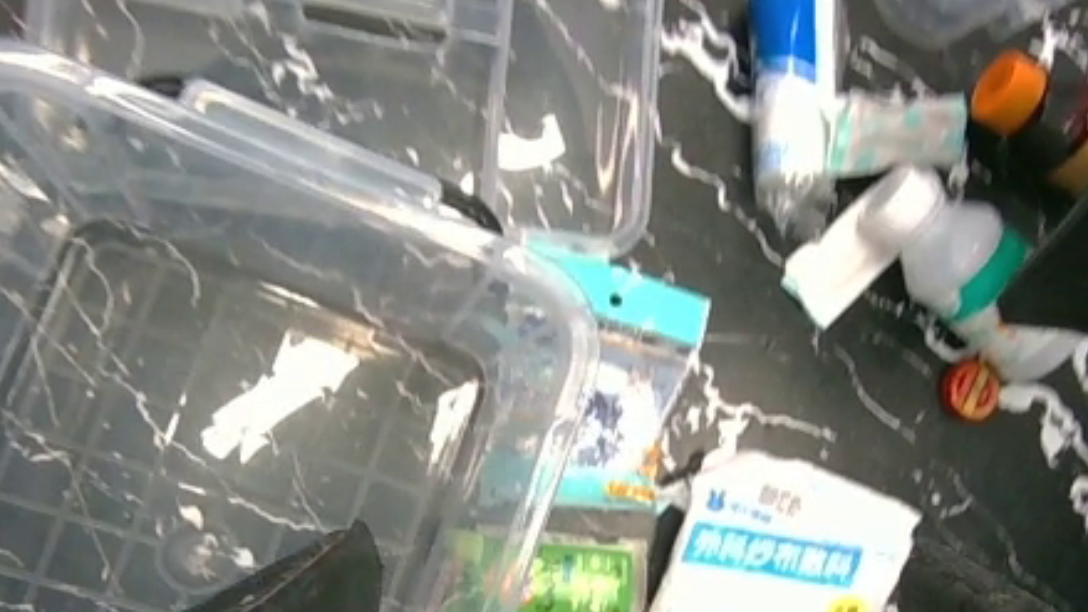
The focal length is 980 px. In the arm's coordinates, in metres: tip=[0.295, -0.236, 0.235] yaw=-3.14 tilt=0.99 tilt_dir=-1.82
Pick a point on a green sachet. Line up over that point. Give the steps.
Green sachet: at (566, 578)
Where the gripper would land: (485, 533)
Offset right in the picture ≈ 0.044 m
Offset up in the picture ≈ -0.018 m
Picture right, in the arm's axes = (cos(yaw), sin(yaw)) = (cos(-3.14), sin(-3.14)) = (-1.000, -0.002)
Picture up, in the arm's axes = (-sin(yaw), cos(yaw)) = (0.002, -1.000)
Move = offset right · picture right + offset up · picture up = 0.044 · (-1.000, -0.002) + (-0.018) · (0.002, -1.000) = (-0.044, 0.018) m
Target = tip + move = (0.295, -0.236) + (-0.044, 0.018) = (0.251, -0.218) m
Distance to move = √((-0.044)² + 0.018²) = 0.048 m
Lined up already (within 0.02 m)? 0.048 ≥ 0.02, so no
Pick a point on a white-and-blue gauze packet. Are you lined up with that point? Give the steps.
White-and-blue gauze packet: at (767, 603)
Where the gripper would land: (485, 533)
Offset right in the picture ≈ 0.125 m
Offset up in the picture ≈ -0.029 m
Picture right, in the arm's axes = (cos(yaw), sin(yaw)) = (cos(-3.14), sin(-3.14)) = (-1.000, -0.002)
Picture up, in the arm's axes = (-sin(yaw), cos(yaw)) = (0.002, -1.000)
Move = offset right · picture right + offset up · picture up = 0.125 · (-1.000, -0.002) + (-0.029) · (0.002, -1.000) = (-0.125, 0.029) m
Target = tip + move = (0.295, -0.236) + (-0.125, 0.029) = (0.170, -0.207) m
Distance to move = √((-0.125)² + 0.029²) = 0.128 m
Lined up (within 0.02 m)? 0.128 ≥ 0.02, so no
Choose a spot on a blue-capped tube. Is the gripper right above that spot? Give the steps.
Blue-capped tube: at (791, 40)
Where the gripper would land: (485, 533)
Offset right in the picture ≈ 0.128 m
Offset up in the picture ≈ 0.188 m
Picture right, in the arm's axes = (cos(yaw), sin(yaw)) = (cos(-3.14), sin(-3.14)) = (-1.000, -0.002)
Picture up, in the arm's axes = (-sin(yaw), cos(yaw)) = (0.002, -1.000)
Move = offset right · picture right + offset up · picture up = 0.128 · (-1.000, -0.002) + 0.188 · (0.002, -1.000) = (-0.128, -0.188) m
Target = tip + move = (0.295, -0.236) + (-0.128, -0.188) = (0.167, -0.424) m
Distance to move = √((-0.128)² + (-0.188)²) = 0.227 m
Lined up (within 0.02 m)? 0.227 ≥ 0.02, so no
